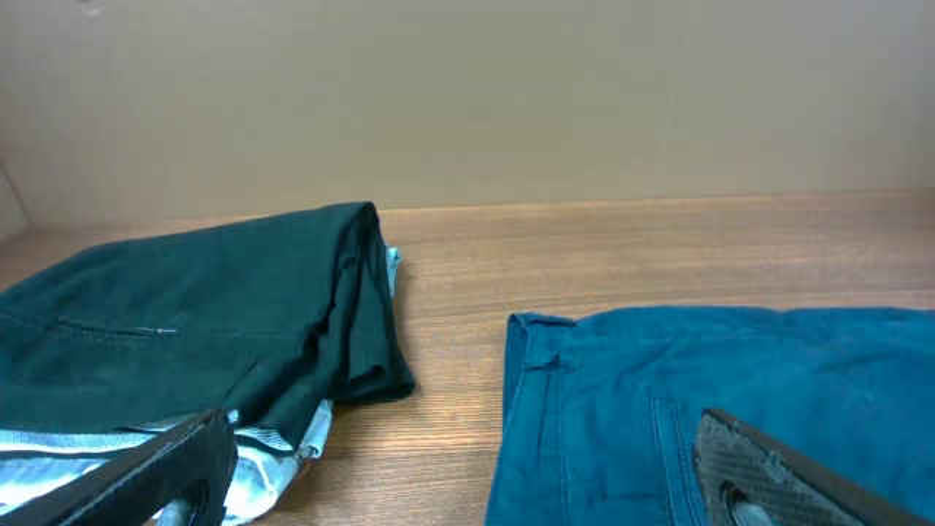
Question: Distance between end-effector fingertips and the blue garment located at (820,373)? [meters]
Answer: 0.335

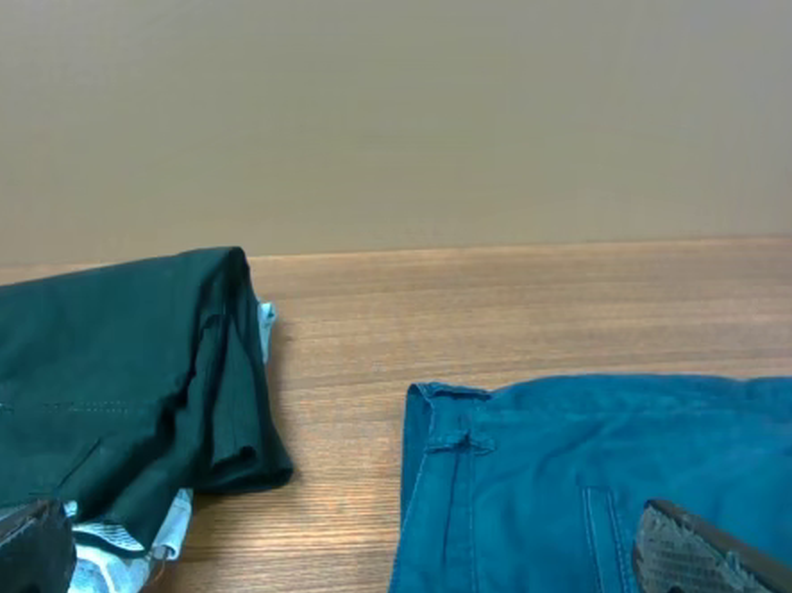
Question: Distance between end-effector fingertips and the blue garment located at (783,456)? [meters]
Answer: 0.331

